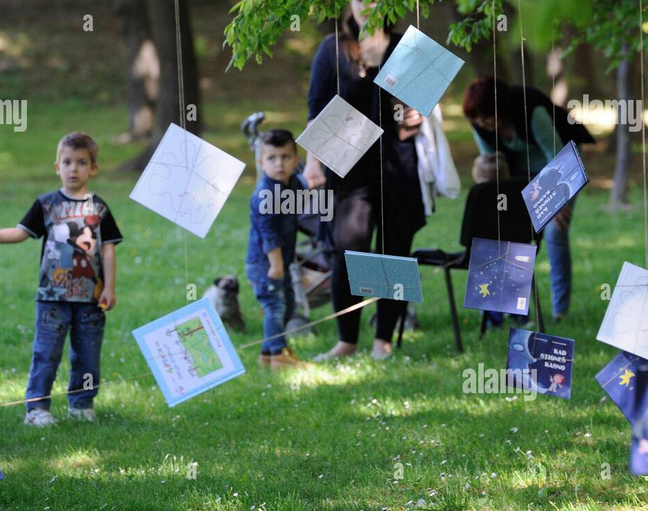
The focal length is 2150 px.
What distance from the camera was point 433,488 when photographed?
9658 millimetres

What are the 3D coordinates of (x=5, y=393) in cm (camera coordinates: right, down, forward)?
(-196, 85, 1316)

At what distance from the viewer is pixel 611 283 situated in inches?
749

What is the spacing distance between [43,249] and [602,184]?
21.2 m

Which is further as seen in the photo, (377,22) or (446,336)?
(446,336)

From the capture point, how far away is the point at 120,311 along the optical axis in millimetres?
17922

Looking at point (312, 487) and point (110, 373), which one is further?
point (110, 373)

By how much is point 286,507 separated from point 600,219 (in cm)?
1686

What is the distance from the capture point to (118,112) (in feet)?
150

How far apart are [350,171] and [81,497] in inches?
185

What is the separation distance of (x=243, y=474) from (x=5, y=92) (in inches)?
1526

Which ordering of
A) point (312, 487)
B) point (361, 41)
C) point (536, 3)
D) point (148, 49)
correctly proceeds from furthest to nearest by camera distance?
point (148, 49) > point (361, 41) > point (312, 487) > point (536, 3)

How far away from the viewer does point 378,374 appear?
44.1 ft

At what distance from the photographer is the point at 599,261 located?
20788mm

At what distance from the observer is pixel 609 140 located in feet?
119

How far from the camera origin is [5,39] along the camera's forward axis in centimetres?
5295

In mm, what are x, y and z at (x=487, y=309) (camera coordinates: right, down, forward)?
(711, 234, 9341)

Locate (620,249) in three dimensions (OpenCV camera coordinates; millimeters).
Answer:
(3029, -64, 22010)

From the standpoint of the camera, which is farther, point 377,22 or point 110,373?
point 110,373

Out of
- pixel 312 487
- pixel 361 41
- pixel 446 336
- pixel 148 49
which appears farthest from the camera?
pixel 148 49

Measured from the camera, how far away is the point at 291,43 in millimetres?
52510

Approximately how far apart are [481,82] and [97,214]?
3549 millimetres

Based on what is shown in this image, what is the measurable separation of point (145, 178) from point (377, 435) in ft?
8.15
